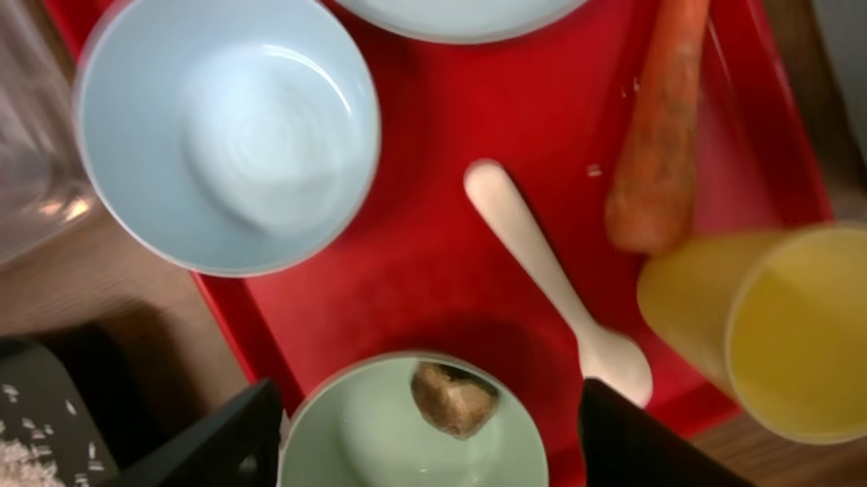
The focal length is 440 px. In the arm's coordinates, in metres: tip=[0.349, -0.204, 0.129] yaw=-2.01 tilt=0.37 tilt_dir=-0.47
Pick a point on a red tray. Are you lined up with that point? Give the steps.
Red tray: at (416, 284)
Going straight down, the gripper lands at: (428, 288)
Offset right in the picture ≈ -0.006 m
Offset up in the picture ≈ 0.003 m
Picture right, in the arm's axes = (cos(yaw), sin(yaw)) = (cos(-2.01), sin(-2.01)) = (-0.425, -0.905)
Picture up, in the arm's axes = (-sin(yaw), cos(yaw)) = (0.905, -0.425)
Move = offset right × picture right + offset up × picture up = -0.006 × (-0.425, -0.905) + 0.003 × (0.905, -0.425) = (0.005, 0.004) m
New position = tip + move = (0.349, -0.204) + (0.005, 0.004) = (0.354, -0.200) m
Length of the move = √(0.005² + 0.004²) = 0.006 m
Lined up (within 0.02 m)? 0.006 < 0.02, so yes
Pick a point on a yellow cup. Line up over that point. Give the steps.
Yellow cup: at (783, 359)
Going straight down, the gripper lands at: (428, 288)
Offset right in the picture ≈ 0.148 m
Offset up in the picture ≈ -0.019 m
Picture right, in the arm's axes = (cos(yaw), sin(yaw)) = (cos(-2.01), sin(-2.01)) = (-0.425, -0.905)
Picture up, in the arm's axes = (-sin(yaw), cos(yaw)) = (0.905, -0.425)
Move = offset right × picture right + offset up × picture up = 0.148 × (-0.425, -0.905) + (-0.019) × (0.905, -0.425) = (-0.080, -0.126) m
New position = tip + move = (0.349, -0.204) + (-0.080, -0.126) = (0.269, -0.330) m
Length of the move = √((-0.080)² + (-0.126)²) = 0.149 m
Already lined up (within 0.02 m)? 0.149 ≥ 0.02, so no
